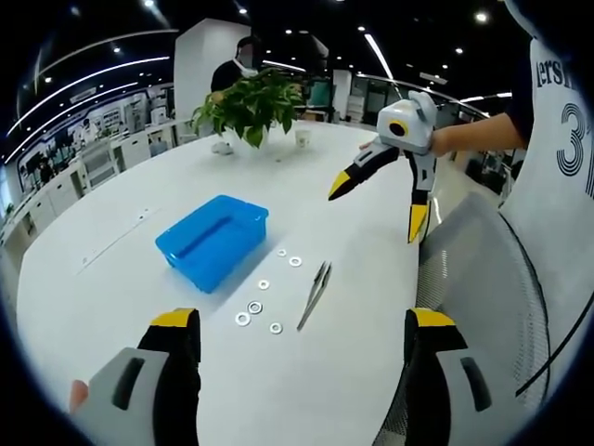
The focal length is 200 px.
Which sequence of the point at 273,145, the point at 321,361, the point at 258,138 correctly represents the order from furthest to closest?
1. the point at 273,145
2. the point at 258,138
3. the point at 321,361

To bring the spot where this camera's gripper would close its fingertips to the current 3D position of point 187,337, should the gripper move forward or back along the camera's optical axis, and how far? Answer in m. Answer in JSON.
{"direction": "back", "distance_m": 0.045}

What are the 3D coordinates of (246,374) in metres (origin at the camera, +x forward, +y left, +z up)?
(0.162, 0.060, -0.167)

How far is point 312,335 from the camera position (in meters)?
0.21

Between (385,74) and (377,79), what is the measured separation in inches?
13.95

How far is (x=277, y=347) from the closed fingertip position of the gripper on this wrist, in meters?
0.12

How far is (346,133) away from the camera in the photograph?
1.24m

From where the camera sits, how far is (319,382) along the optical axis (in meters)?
0.16

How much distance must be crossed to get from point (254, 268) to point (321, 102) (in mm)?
1741

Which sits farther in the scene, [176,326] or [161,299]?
[161,299]

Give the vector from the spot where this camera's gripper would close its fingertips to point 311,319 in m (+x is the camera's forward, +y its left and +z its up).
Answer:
(0.112, -0.010, -0.063)

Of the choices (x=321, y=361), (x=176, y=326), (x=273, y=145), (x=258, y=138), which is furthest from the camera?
(x=273, y=145)

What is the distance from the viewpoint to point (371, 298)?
9.94 inches

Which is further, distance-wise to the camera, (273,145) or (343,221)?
(273,145)

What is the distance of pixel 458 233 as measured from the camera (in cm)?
26.7

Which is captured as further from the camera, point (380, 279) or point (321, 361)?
point (380, 279)

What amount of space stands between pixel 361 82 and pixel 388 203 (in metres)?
6.25

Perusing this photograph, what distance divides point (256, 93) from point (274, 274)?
1.704 ft

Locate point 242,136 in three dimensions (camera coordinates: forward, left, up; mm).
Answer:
(565, 185, 279)

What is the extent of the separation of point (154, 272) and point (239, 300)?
16.6 centimetres

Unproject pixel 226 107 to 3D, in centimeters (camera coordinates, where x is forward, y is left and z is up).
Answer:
(52.5, 24.0, 37.8)

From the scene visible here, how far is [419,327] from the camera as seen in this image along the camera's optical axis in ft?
0.25

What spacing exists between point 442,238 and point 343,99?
6472 millimetres

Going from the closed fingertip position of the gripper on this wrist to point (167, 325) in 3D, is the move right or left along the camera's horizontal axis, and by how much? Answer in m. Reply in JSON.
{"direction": "left", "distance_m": 0.072}

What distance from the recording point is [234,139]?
2.213ft

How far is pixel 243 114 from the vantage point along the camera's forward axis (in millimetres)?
534

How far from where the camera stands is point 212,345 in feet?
0.60
